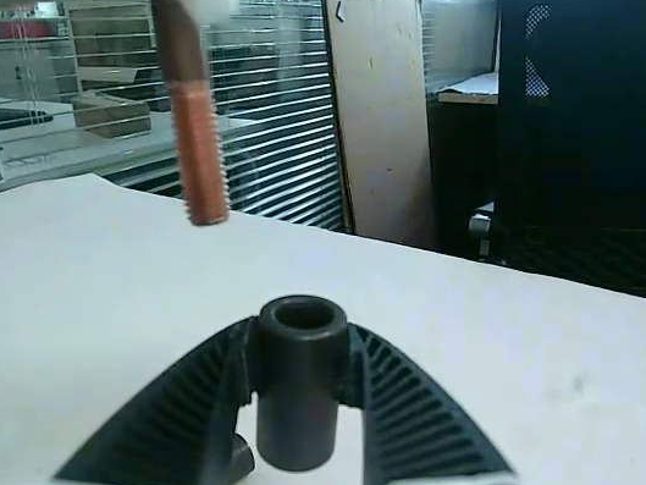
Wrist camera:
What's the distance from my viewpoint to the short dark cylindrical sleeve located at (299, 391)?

Looking through the camera, the short dark cylindrical sleeve located at (299, 391) is about 0.118 m away.

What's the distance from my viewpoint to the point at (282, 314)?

Looking through the camera, the point at (282, 314) is about 0.124 m away.

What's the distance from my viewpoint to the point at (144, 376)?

Looking through the camera, the point at (144, 376) is about 0.304 m away.

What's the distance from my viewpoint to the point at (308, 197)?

Looking through the camera, the point at (308, 197) is about 1.334 m away.

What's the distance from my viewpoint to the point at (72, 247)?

Looking through the camera, the point at (72, 247) is about 0.490 m away.

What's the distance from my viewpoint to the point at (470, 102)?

Looking through the camera, the point at (470, 102) is about 1.682 m away.

